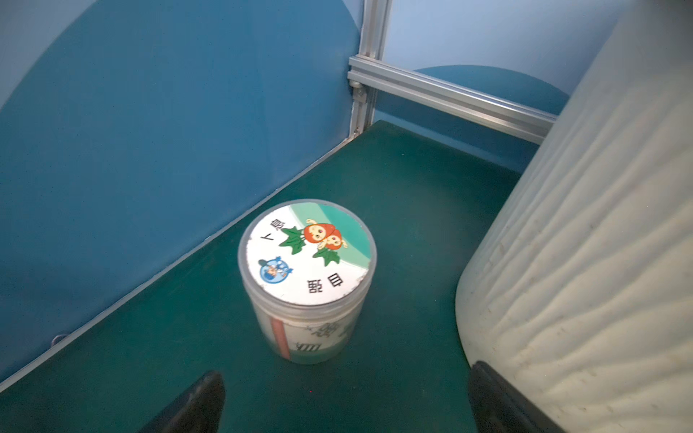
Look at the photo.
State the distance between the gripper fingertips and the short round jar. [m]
0.052 m
